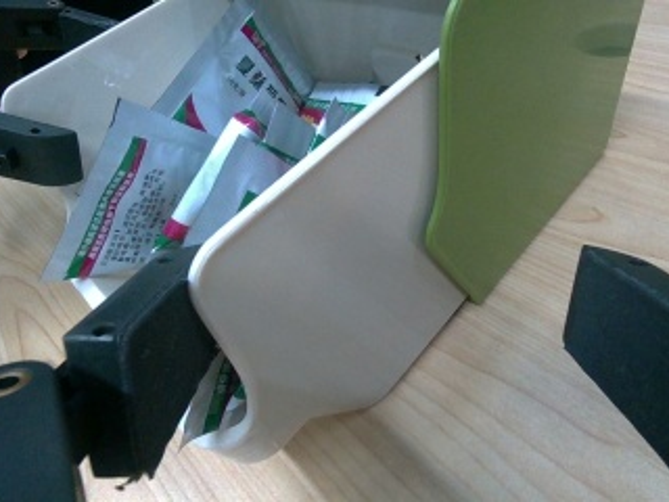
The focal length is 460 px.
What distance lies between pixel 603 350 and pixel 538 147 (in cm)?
9.7

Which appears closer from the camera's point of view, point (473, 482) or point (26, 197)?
point (473, 482)

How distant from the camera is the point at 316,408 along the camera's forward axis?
13.4 centimetres

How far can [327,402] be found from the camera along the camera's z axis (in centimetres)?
13.9

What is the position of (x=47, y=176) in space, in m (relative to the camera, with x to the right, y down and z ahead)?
(-0.104, -0.027, 0.167)

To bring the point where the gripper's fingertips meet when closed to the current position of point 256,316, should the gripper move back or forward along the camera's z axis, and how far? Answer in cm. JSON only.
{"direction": "back", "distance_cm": 2.5}

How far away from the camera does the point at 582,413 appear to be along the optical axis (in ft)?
0.502

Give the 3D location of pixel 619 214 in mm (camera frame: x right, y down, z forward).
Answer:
(132, -17, 205)

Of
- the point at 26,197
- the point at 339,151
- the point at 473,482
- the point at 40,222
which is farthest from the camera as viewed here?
the point at 26,197

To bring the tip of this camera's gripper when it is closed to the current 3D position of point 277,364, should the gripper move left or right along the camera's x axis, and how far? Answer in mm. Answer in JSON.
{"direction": "left", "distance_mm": 24}

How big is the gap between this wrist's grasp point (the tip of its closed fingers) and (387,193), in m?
0.021

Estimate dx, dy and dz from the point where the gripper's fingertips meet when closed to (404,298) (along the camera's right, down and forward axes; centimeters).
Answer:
(1.1, 0.9, 3.4)

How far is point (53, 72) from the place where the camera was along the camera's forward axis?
0.536 ft

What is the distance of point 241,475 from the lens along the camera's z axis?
6.51 inches

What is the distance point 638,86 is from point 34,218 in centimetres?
39.5

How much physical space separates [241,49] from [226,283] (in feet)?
0.509

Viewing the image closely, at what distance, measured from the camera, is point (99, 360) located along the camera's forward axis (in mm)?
61

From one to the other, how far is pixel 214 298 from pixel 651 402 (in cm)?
7.6

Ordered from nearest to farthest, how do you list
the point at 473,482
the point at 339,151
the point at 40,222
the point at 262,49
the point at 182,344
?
the point at 182,344, the point at 339,151, the point at 473,482, the point at 262,49, the point at 40,222

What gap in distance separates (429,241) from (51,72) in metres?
0.145

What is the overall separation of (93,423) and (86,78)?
15.1 centimetres

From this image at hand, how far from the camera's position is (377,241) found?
0.362 feet

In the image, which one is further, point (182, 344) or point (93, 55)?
point (93, 55)

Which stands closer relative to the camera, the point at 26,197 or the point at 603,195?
the point at 603,195

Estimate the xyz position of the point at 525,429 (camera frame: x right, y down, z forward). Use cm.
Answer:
(6.6, 6.1, 15.4)

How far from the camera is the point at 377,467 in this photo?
157 millimetres

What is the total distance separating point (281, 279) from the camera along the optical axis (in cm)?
8.7
